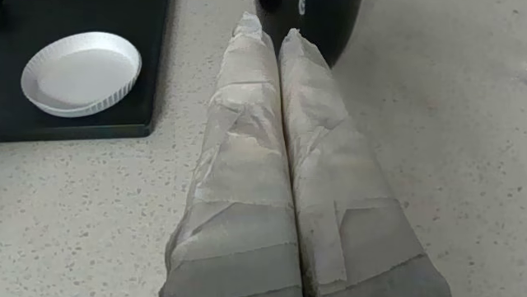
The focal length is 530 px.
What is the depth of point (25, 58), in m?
0.467
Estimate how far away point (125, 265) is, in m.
0.321
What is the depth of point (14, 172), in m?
0.373
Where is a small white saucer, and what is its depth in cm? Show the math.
Position in the image: (80, 75)
Endpoints: (26, 97), (139, 51)
Apparent size = sqrt((139 - 26)^2 + (97 - 51)^2) = 122 px
Actual size ≈ 9.7 cm
Depth = focal length * actual size / apparent size = 530 * 9.7 / 122 = 42.1 cm
